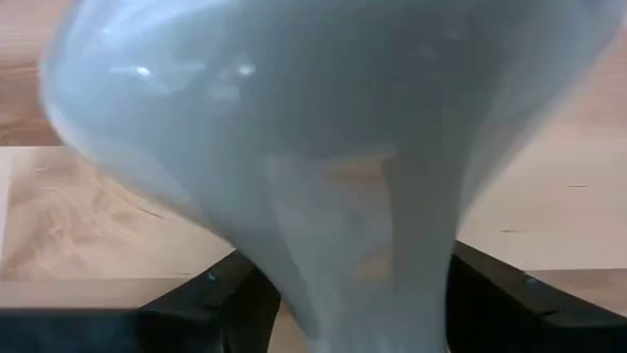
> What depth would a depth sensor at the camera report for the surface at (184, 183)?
Maybe 103mm.
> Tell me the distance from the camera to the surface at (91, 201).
It's about 103mm away.
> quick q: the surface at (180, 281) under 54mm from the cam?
No.
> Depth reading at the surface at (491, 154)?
Maybe 110mm.
